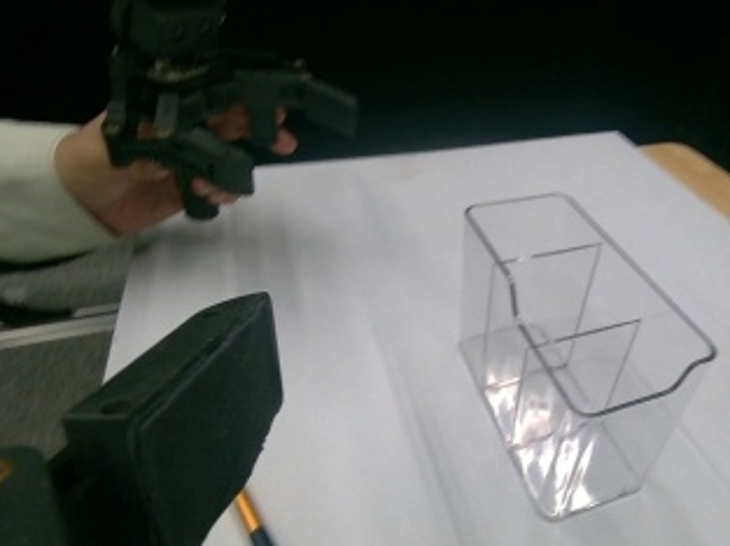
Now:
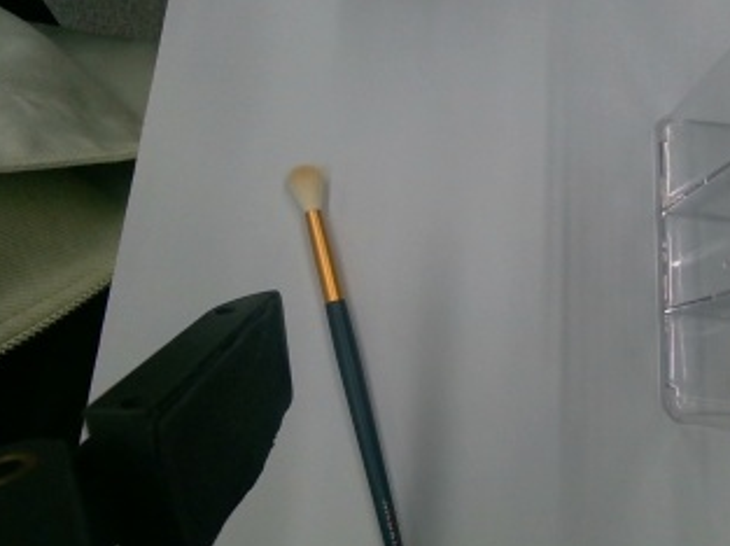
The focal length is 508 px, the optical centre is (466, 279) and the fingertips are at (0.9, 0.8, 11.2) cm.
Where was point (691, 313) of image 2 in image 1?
[531, 443]
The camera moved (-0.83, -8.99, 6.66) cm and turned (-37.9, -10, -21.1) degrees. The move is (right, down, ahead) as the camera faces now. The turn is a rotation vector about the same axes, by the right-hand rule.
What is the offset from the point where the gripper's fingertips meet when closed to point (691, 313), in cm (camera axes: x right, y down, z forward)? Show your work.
Match in image 1: (531, 443)
Lens distortion: small
Without the rotation = (531, 443) rotated by (37.9, 10, 21.1) degrees = (623, 132)
Disparity in y = 132 - 313 = -181 px
Pixels from centre = 132 - 279 = -147 px
Depth = (focal length · move down - pixels from centre · move ahead) / disparity = (508 · (-8.99) - (-147) · 6.66) / (-181) = (-4566.92 - (-979.02)) / (-181) = -3587.9 / (-181) = 19.8 cm
Right of the camera = (x - centre x) · depth / focal length = (691 - 466) · 19.8 / 508 = 8.8 cm
Down from the camera = (y - centre y) · depth / focal length = (313 - 279) · 19.8 / 508 = 1.3 cm
Offset = (right, down, depth) - fingertips = (8.8, 1.3, 19.8) - (0.9, 0.8, 11.2) = (7.9, 0.5, 8.6) cm
Is that point where the fingertips would close? no
